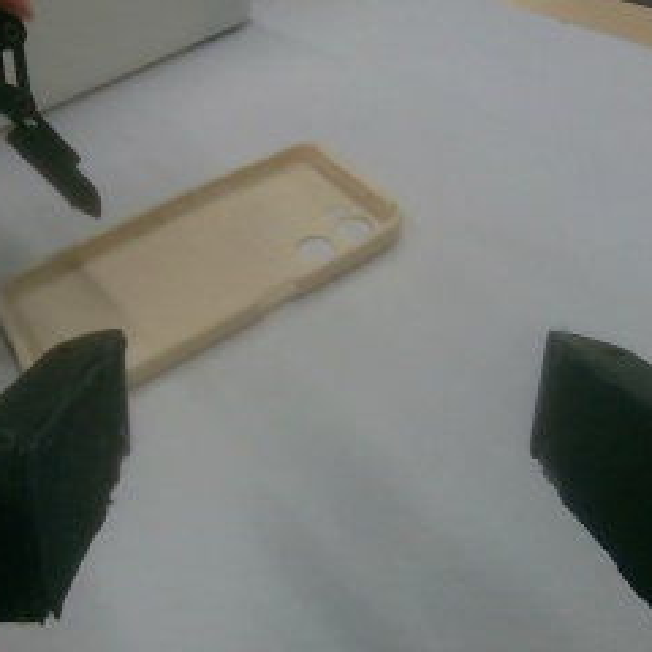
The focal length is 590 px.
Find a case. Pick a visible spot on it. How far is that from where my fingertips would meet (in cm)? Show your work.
Where the fingertips would meet: pixel (325, 360), depth ≈ 11.2 cm
Case: pixel (207, 256), depth ≈ 26.2 cm
Ahead = object depth − fingertip depth = 26.2 − 11.2 = 15.0 cm
Right of the fingertips ≈ -4.0 cm
Down from the fingertips ≈ -3.7 cm
Total distance = √(ahead² + right² + down²) = √(15.0² + (-4.0)² + (-3.7)²) = 16.0 cm
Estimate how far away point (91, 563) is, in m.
0.181
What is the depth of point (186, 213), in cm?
28.3
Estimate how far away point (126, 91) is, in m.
0.362
